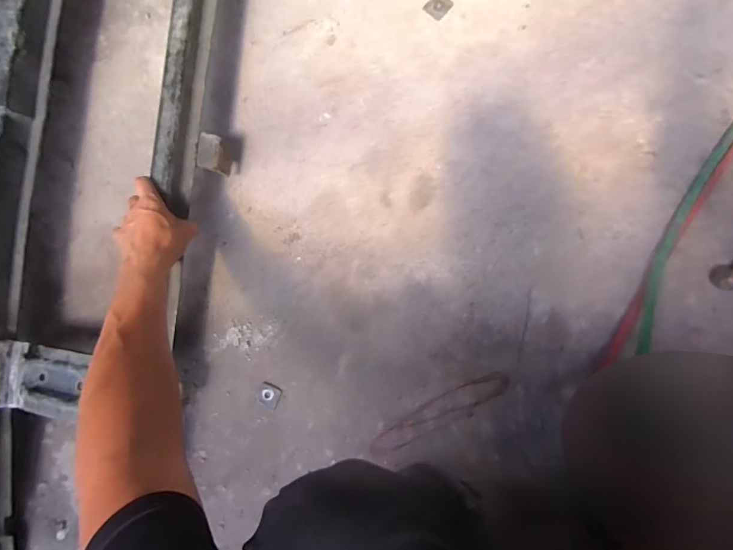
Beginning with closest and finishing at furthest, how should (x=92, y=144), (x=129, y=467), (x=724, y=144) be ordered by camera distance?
1. (x=129, y=467)
2. (x=724, y=144)
3. (x=92, y=144)

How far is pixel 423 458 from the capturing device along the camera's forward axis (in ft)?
2.04

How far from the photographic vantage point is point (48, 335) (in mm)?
644

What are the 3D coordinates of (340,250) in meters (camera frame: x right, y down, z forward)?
(-0.041, -0.037, 0.644)

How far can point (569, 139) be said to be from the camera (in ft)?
2.05

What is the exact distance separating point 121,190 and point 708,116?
0.87 meters

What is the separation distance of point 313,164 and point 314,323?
243mm

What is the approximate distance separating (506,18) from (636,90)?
8.21 inches

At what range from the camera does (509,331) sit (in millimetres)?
611

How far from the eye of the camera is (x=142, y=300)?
0.41m

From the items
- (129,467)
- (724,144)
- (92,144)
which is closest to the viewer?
(129,467)

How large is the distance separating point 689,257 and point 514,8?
43.0cm

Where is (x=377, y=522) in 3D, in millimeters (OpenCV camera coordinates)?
(6, 148, 254)

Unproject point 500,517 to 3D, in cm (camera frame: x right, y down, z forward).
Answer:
(18.9, 34.6, 61.7)

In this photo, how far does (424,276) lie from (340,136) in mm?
248

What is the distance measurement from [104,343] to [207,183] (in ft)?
1.15

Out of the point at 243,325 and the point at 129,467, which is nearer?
the point at 129,467

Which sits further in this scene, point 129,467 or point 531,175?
point 531,175

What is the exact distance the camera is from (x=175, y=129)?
55.5cm

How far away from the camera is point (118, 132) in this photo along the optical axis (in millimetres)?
662

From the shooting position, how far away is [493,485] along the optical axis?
620mm

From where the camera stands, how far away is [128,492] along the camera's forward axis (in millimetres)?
284
